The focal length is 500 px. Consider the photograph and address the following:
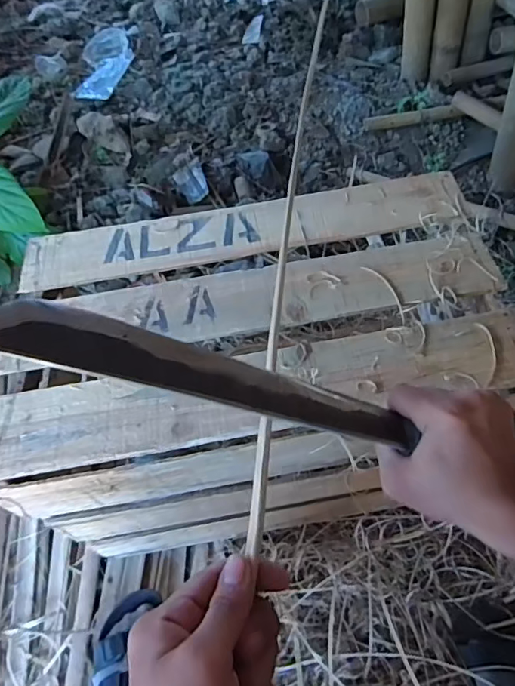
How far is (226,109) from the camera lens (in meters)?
1.45

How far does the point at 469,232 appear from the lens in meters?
0.60

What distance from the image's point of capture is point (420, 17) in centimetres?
129.7

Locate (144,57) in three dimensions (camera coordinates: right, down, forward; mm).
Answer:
(-375, -956, 1649)

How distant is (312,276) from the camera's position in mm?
595

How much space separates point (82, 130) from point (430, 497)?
1.42m

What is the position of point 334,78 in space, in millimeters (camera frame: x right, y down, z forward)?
(236, -812, 1475)

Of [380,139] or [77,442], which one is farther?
[380,139]

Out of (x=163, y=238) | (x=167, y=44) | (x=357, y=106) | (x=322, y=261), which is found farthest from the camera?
(x=167, y=44)

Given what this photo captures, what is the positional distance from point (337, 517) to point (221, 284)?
38.0 centimetres

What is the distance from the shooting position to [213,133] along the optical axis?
1419 millimetres

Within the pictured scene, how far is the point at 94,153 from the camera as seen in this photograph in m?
1.40

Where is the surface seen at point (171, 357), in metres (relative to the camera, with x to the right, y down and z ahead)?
(-0.049, 0.007, 0.290)

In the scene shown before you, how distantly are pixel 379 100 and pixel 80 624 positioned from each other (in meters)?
1.39

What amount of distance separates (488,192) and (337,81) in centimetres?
60.3

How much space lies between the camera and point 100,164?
139.1 cm

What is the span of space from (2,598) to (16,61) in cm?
166.3

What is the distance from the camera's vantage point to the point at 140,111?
149.6 centimetres

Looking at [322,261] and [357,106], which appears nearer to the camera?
[322,261]

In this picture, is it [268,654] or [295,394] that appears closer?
[268,654]

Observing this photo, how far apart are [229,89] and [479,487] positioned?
1.47m

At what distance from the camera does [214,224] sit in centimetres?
67.4

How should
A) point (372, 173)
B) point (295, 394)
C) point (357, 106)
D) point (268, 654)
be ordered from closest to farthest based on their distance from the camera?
point (268, 654)
point (295, 394)
point (372, 173)
point (357, 106)
